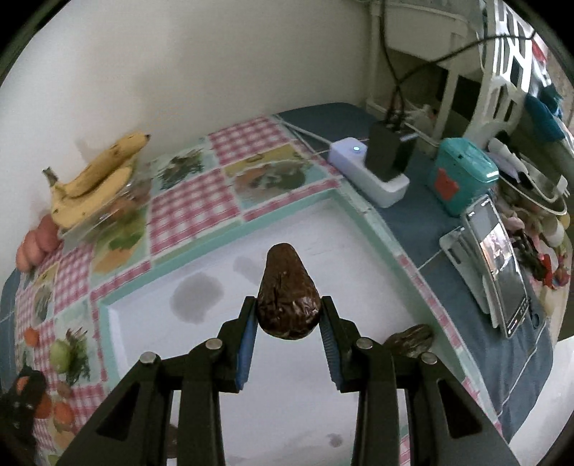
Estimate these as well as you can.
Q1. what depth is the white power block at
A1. 24.5 cm

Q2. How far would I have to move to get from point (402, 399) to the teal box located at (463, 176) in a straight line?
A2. 25.2 cm

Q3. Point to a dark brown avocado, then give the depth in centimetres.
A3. (288, 292), 10.5 cm

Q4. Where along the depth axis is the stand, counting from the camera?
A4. 19.3 cm

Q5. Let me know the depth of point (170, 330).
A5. 18.6 cm

